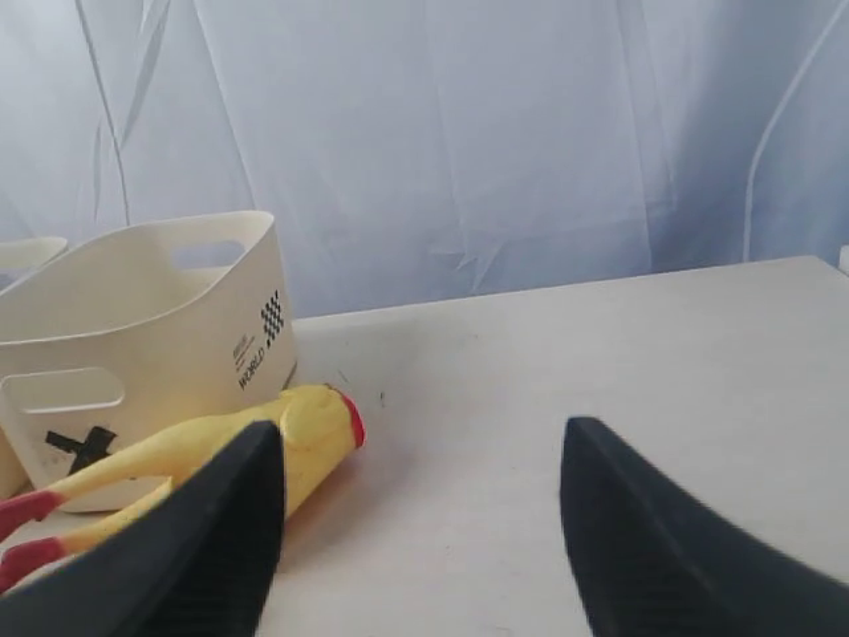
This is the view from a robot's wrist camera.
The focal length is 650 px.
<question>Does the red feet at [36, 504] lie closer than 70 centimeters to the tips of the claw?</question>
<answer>Yep</answer>
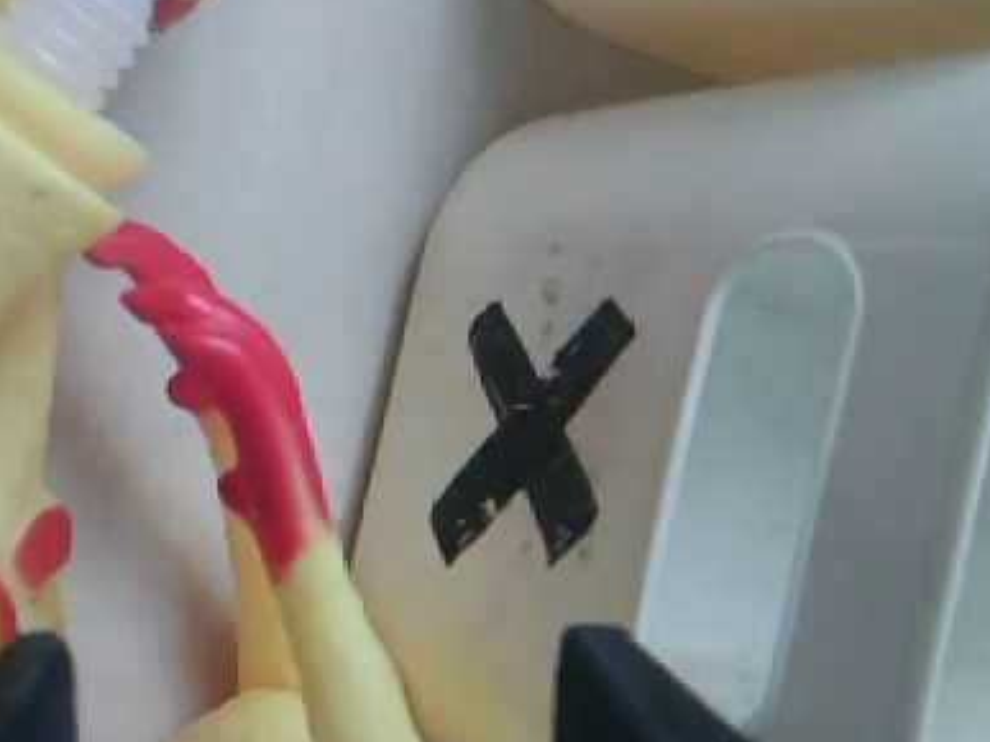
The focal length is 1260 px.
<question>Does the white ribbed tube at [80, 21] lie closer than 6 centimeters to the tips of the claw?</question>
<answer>Nope</answer>
